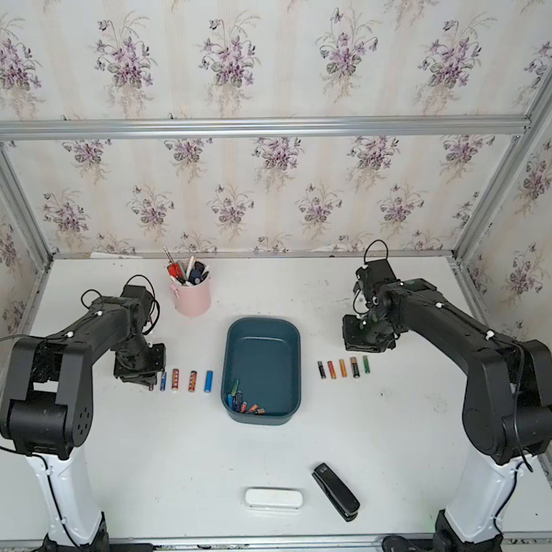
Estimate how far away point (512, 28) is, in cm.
84.2
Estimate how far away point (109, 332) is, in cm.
66.1
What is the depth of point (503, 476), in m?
0.555
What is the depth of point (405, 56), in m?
0.887
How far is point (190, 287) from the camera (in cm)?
101.5
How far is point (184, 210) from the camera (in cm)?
115.8
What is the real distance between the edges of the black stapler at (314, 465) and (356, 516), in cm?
10.8
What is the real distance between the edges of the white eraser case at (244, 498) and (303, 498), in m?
0.107
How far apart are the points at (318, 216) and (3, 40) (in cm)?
80.1
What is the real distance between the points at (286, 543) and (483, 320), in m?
0.760
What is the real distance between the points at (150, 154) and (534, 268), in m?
0.932
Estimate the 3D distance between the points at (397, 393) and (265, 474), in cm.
34.6
